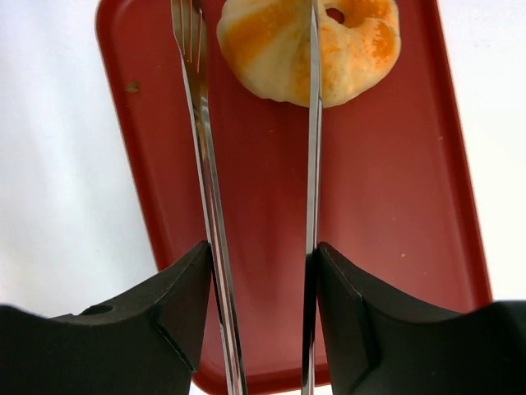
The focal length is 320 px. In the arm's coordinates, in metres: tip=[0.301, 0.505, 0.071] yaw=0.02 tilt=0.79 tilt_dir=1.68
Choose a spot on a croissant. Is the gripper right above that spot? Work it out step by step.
Croissant: pixel (264, 34)
Where the gripper would land: (274, 223)
Error right in the image ≈ -0.002 m
Error up in the image ≈ 0.108 m
Image right, in the arm's axes = (cos(yaw), sin(yaw)) = (cos(0.02), sin(0.02)) = (1.000, 0.020)
Image up, in the arm's axes = (-sin(yaw), cos(yaw)) = (-0.020, 1.000)
Move = error right * image right + error up * image up = -0.002 * (1.000, 0.020) + 0.108 * (-0.020, 1.000) = (-0.004, 0.108) m
Target = tip + move = (0.301, 0.505) + (-0.004, 0.108) = (0.297, 0.613) m
Distance to move = sqrt((-0.004)^2 + 0.108^2) = 0.108 m
Lined up (within 0.02 m)? 0.108 >= 0.02, so no
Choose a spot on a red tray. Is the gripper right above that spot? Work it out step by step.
Red tray: pixel (399, 214)
Where the gripper would land: (274, 223)
Error right in the image ≈ 0.086 m
Error up in the image ≈ 0.006 m
Image right, in the arm's axes = (cos(yaw), sin(yaw)) = (cos(0.02), sin(0.02)) = (1.000, 0.020)
Image up, in the arm's axes = (-sin(yaw), cos(yaw)) = (-0.020, 1.000)
Move = error right * image right + error up * image up = 0.086 * (1.000, 0.020) + 0.006 * (-0.020, 1.000) = (0.086, 0.008) m
Target = tip + move = (0.301, 0.505) + (0.086, 0.008) = (0.387, 0.513) m
Distance to move = sqrt(0.086^2 + 0.008^2) = 0.086 m
Lined up (within 0.02 m)? 0.086 >= 0.02, so no
